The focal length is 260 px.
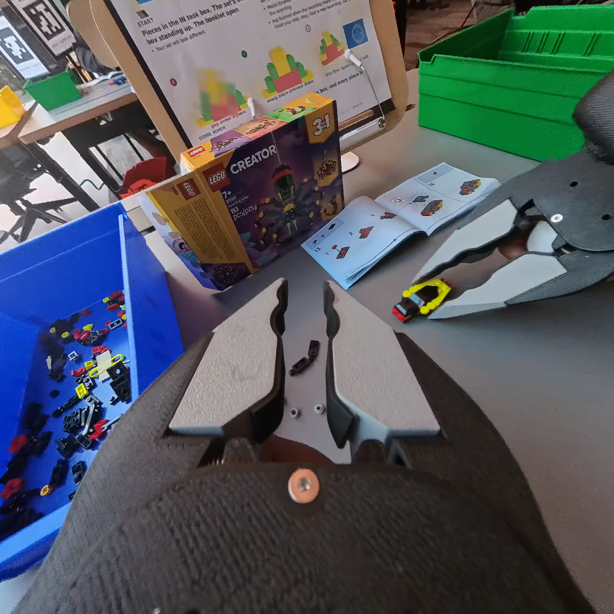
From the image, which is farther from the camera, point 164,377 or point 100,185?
point 100,185

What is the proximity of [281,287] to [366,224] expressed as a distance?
0.23m

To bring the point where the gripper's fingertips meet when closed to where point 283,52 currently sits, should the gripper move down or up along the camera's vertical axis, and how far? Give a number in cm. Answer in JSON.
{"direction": "up", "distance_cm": 28.6}

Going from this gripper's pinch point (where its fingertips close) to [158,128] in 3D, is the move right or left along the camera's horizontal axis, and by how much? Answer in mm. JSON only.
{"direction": "left", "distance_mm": 164}

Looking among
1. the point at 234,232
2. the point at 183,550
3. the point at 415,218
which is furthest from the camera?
the point at 415,218

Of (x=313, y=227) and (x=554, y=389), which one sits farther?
(x=313, y=227)

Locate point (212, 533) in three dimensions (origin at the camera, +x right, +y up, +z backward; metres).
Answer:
(-0.016, -0.039, -0.044)

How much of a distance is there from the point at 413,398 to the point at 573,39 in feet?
2.15

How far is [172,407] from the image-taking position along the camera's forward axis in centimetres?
6.8

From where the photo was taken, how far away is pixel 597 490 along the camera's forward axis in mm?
164

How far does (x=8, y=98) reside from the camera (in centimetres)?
124.2

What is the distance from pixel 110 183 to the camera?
1618 mm

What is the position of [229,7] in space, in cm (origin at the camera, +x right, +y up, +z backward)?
(-8.3, 31.9, -27.4)

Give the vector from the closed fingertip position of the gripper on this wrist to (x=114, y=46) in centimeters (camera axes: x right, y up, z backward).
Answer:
(-18.8, 24.1, -10.0)

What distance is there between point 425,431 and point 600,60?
643 mm

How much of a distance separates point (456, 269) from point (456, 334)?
8.0cm

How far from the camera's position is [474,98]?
0.37m

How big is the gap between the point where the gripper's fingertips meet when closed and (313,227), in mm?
213

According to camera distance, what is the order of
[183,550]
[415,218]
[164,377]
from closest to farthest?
1. [183,550]
2. [164,377]
3. [415,218]

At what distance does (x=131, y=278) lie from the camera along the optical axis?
228 millimetres

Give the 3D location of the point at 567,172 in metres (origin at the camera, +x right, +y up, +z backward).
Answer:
(0.178, 0.092, -0.176)

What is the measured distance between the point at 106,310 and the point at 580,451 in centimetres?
50.2

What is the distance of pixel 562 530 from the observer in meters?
0.16

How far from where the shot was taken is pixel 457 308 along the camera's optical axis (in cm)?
22.5

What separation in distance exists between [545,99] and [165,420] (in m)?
0.49

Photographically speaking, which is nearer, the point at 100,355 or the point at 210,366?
the point at 210,366

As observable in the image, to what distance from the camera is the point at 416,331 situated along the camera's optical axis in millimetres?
249
